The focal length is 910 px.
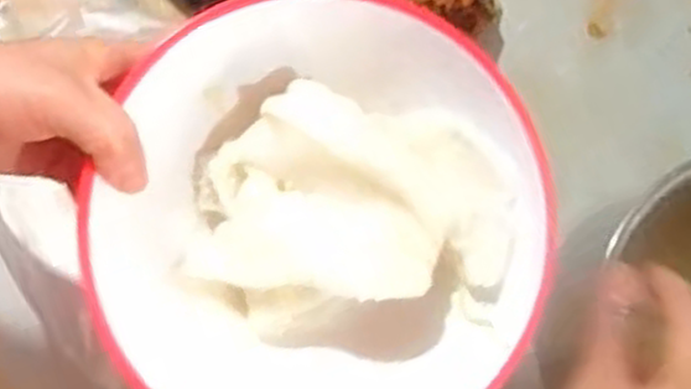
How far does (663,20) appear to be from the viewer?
2.119ft

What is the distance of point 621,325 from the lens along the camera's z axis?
0.43 metres

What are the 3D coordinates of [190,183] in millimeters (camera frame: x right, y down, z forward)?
(-73, -5, 420)

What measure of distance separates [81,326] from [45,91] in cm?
17.4

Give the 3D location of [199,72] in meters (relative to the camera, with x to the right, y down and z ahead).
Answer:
(-0.064, -0.053, 0.393)

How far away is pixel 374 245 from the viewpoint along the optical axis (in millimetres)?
402

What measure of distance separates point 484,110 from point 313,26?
8.6cm

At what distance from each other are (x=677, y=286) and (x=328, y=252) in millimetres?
166

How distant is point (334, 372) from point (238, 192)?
0.09 metres

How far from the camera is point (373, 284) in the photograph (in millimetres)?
402

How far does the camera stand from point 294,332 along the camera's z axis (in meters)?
0.43

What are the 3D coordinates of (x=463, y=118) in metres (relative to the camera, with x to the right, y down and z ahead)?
(0.052, -0.035, 0.423)

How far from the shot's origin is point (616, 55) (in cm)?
64.0

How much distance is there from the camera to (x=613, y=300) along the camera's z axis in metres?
0.43

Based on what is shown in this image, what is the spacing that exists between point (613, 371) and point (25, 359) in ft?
1.11

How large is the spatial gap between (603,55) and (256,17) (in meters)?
0.33

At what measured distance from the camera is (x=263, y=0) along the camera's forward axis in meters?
0.38

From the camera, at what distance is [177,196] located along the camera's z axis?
415 mm
